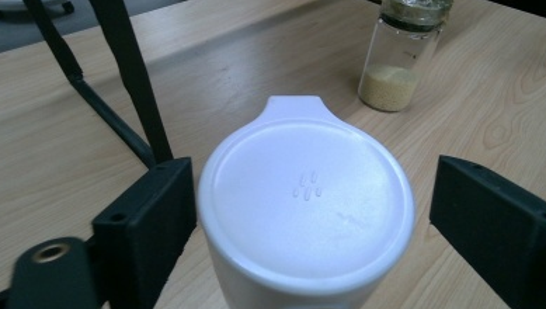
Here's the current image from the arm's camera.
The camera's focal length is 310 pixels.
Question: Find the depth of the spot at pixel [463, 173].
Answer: 8.4 cm

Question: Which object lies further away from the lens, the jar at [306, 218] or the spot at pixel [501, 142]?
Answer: the spot at pixel [501, 142]

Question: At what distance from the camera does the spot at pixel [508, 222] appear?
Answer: 6.9 cm

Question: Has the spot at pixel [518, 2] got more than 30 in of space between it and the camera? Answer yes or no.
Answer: yes

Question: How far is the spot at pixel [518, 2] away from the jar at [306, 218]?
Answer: 120.8 cm

